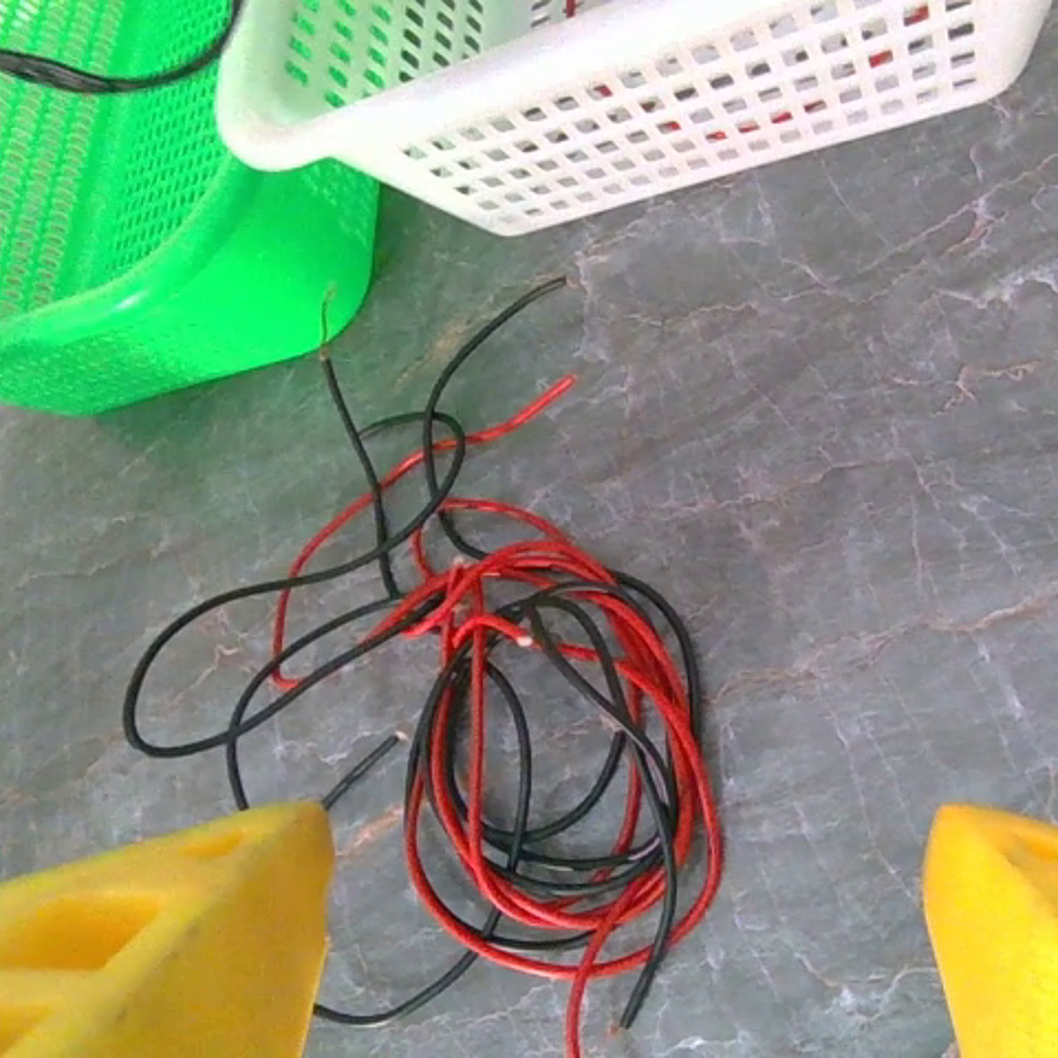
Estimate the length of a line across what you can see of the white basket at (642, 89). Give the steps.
Physical span ≈ 21.9 cm
Edge pixels: (217, 117), (931, 117)
Span in pixels = 931 - 217 = 714 px
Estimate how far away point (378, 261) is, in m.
0.37
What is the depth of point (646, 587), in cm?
26.8
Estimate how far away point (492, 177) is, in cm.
27.5
